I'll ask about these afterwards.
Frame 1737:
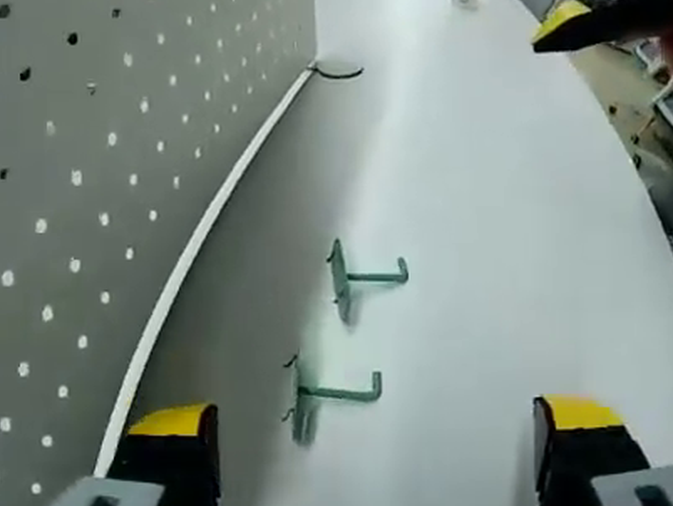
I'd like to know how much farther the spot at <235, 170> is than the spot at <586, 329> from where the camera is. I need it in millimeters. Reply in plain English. The spot at <235, 170> is farther by 96 millimetres.
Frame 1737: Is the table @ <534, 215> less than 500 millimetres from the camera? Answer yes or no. yes
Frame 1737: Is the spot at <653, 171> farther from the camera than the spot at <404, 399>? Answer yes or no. yes
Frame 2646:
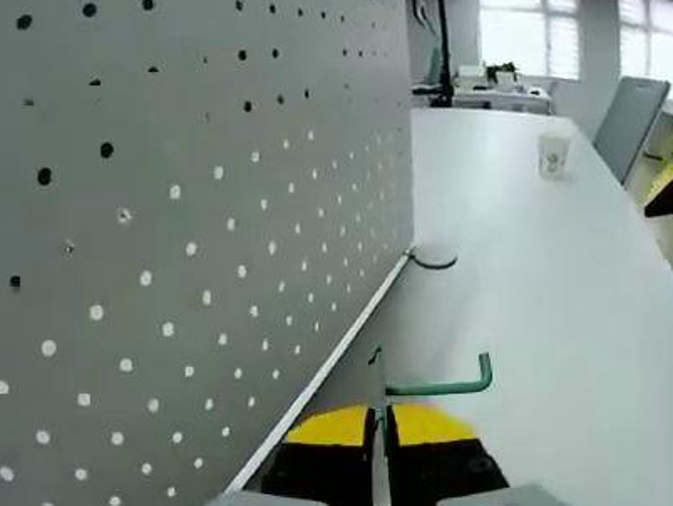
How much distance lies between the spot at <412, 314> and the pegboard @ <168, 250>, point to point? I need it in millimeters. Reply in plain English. I'd say 248 millimetres.
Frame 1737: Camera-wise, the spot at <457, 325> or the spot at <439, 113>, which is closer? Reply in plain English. The spot at <457, 325> is closest.
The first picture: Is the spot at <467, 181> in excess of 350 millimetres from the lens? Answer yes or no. no
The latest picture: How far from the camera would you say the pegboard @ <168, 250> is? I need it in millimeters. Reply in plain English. Roughly 136 millimetres from the viewpoint.
